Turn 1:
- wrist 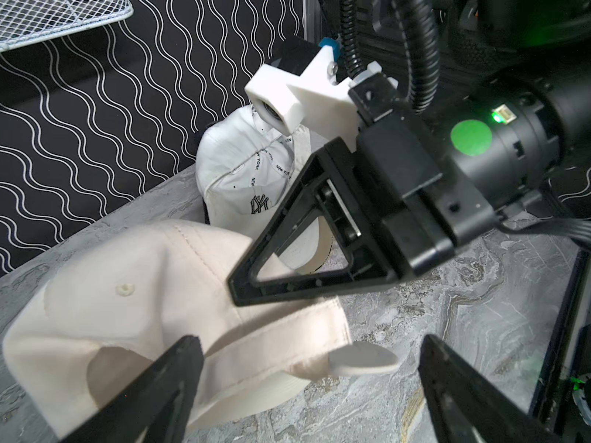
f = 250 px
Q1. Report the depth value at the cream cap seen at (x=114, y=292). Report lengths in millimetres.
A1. approximately 137 mm

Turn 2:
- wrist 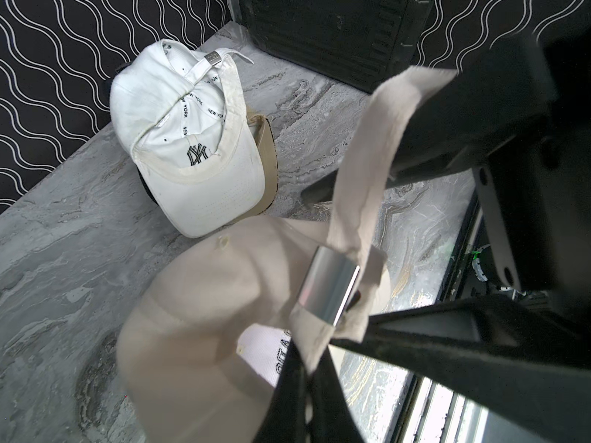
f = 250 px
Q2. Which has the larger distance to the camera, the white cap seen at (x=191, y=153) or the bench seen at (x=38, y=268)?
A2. the bench

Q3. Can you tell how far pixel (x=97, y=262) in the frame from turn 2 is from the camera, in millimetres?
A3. approximately 425 mm

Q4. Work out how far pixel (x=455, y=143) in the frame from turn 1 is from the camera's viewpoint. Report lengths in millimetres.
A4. approximately 97 mm

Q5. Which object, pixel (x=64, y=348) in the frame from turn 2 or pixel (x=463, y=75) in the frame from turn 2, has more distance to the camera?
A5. pixel (x=64, y=348) in the frame from turn 2

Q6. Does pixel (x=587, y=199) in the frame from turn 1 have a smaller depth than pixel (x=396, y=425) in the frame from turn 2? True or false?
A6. false

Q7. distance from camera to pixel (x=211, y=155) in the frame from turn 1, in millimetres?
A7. approximately 346 mm

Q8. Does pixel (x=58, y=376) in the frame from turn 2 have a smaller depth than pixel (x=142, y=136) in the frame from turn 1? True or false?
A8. true

